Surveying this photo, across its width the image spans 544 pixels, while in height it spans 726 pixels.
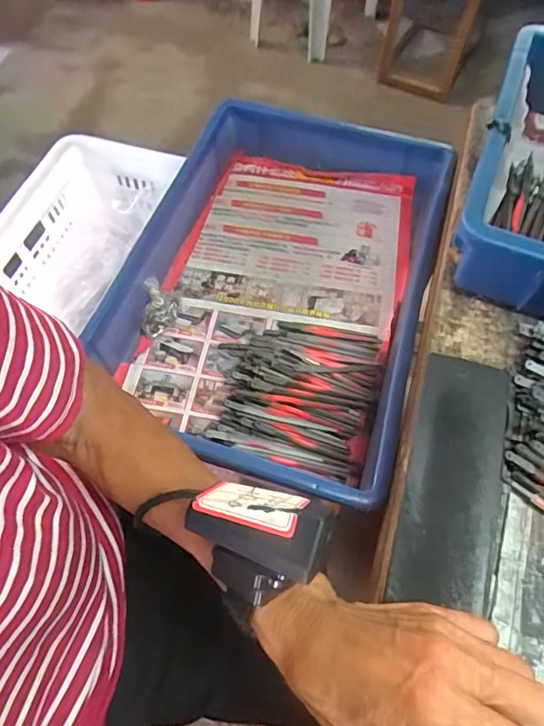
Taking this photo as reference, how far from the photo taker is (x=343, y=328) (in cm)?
50.5

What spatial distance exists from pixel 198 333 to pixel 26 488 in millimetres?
258

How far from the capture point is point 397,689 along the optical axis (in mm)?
198

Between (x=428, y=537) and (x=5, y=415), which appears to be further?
(x=428, y=537)

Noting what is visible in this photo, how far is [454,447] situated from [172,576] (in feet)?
0.757

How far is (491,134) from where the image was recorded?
380 mm

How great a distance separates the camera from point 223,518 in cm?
23.5

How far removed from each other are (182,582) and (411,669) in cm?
21.6

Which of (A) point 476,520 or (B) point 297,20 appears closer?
(A) point 476,520

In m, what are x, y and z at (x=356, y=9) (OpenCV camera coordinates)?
(0.206, -0.865, 1.194)

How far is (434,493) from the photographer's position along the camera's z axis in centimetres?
31.5

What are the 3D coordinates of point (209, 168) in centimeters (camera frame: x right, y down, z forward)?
(-7.1, -22.2, 56.0)

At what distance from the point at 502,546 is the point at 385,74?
1.364m

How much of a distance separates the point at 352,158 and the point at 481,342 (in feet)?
0.959

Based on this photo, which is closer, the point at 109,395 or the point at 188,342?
the point at 109,395

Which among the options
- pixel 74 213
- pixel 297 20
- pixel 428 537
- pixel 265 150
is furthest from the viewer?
pixel 297 20

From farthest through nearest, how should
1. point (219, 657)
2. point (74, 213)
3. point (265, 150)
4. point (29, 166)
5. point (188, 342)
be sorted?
point (29, 166) > point (74, 213) > point (265, 150) > point (188, 342) > point (219, 657)

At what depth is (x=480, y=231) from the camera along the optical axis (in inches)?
13.01

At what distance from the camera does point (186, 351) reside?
0.495 metres

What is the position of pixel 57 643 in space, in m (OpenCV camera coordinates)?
(-0.122, 0.159, 0.278)

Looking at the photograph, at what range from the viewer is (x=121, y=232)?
68.0 cm

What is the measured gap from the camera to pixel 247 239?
55.8 centimetres
